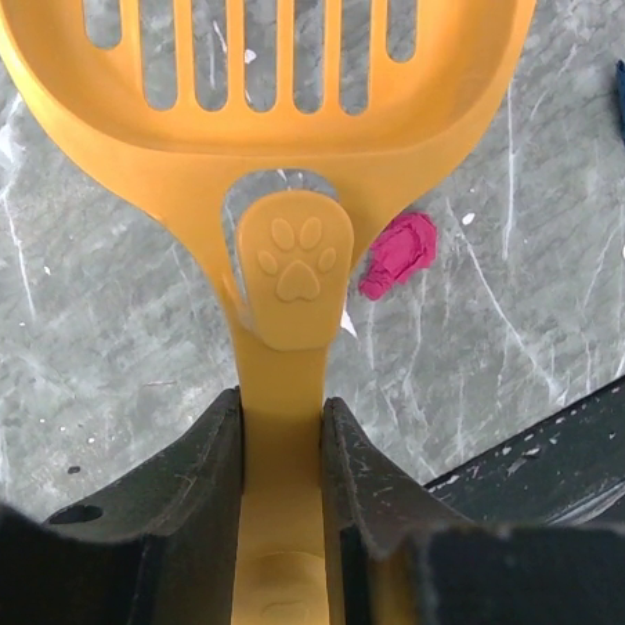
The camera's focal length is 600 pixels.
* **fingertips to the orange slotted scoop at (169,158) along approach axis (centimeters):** 1.7
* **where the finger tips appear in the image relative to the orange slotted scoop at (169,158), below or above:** below
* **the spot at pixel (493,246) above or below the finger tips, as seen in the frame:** above
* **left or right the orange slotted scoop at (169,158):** left
